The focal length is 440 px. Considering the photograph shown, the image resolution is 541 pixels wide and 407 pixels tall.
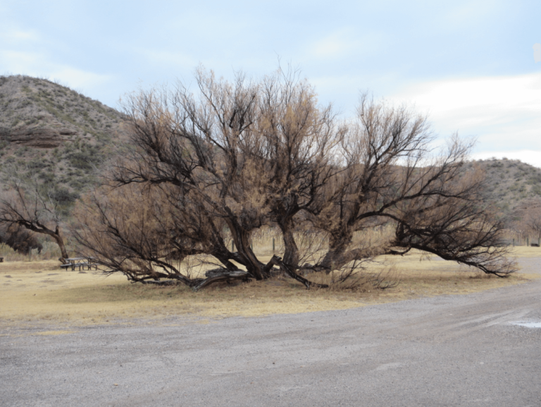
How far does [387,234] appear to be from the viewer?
66.0ft

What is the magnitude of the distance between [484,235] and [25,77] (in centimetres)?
7192

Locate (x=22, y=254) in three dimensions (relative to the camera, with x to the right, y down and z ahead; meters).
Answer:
(-19.10, 3.90, 34.22)

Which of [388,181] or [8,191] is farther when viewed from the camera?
[8,191]

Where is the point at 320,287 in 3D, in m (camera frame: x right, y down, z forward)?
(1.75, 2.95, 15.66)

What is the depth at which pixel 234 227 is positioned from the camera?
16.2 m

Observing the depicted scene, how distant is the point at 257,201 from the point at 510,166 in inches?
2901

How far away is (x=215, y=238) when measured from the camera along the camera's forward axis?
16.6 meters

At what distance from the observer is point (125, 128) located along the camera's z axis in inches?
598

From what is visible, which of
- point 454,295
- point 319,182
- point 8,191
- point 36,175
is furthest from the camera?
point 36,175

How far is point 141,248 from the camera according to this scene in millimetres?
15594

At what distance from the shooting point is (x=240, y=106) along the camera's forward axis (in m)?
15.3

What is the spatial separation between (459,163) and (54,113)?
189 ft

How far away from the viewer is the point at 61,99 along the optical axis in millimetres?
67875

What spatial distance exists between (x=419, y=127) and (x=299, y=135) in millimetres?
6219

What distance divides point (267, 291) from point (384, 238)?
674 centimetres

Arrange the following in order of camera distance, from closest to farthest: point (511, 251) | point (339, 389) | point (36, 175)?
point (339, 389) → point (511, 251) → point (36, 175)

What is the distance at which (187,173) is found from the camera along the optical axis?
50.6 ft

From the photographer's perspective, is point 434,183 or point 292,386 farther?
point 434,183

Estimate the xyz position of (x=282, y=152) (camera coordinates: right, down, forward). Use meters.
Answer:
(0.40, -1.76, 15.23)

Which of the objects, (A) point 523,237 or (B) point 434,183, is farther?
(A) point 523,237

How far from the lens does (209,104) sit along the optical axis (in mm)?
15438

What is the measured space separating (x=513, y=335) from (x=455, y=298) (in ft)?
19.4
